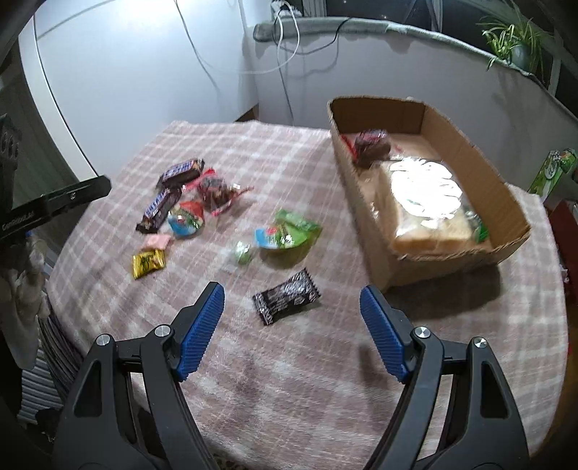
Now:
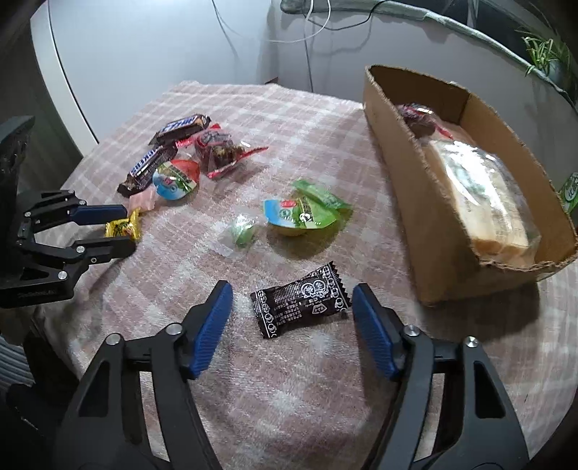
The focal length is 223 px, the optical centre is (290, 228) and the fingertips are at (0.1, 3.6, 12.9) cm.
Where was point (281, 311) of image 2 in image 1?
[273, 304]
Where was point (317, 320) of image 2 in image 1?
[299, 309]
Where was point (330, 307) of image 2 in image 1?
[306, 298]
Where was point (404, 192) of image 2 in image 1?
[357, 211]
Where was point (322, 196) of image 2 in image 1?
[296, 221]
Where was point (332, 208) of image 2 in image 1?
[304, 230]
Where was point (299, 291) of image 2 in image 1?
[284, 290]
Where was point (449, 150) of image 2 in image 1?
[396, 169]
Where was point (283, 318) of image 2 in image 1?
[275, 309]
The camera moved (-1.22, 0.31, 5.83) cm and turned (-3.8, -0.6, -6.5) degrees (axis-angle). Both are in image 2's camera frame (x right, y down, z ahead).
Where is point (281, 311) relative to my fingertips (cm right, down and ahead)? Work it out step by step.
Match in image 1: (273, 304)
Lens distortion: small
Without the rotation = (273, 304) rotated by (3.8, 0.6, 6.5) degrees = (268, 286)
Shift in y = 286 - 311 = -25 px
Pixels from centre = 286 - 228 = 58 px
Depth = (focal length * move down - pixels from centre * move ahead) / shift = (223 * 0.31 - 58 * 5.83) / (-25) = (69.13 - 338.14) / (-25) = -269.01 / (-25) = 10.8 cm
Right of the camera: about -0.4 cm
Down from the camera: about 4.2 cm
From the fingertips = (right, down, depth) - fingertips = (-0.4, 4.2, 10.8) - (0.1, 3.6, 12.9) = (-0.5, 0.6, -2.1) cm
Between the fingers? yes
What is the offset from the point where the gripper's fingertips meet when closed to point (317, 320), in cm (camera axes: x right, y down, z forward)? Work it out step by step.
Match in image 1: (299, 309)
Lens distortion: small
Without the rotation = (299, 309) rotated by (3.8, 0.6, 6.5) degrees = (293, 293)
Shift in y = 293 - 320 = -27 px
Pixels from centre = 293 - 228 = 65 px
Depth = (focal length * move down - pixels from centre * move ahead) / shift = (223 * 0.31 - 65 * 5.83) / (-27) = (69.13 - 378.95) / (-27) = -309.82 / (-27) = 11.5 cm
Right of the camera: about 1.5 cm
Down from the camera: about 5.1 cm
From the fingertips = (right, down, depth) - fingertips = (1.5, 5.1, 11.5) - (0.1, 3.6, 12.9) = (1.4, 1.5, -1.4) cm
Between the fingers? maybe
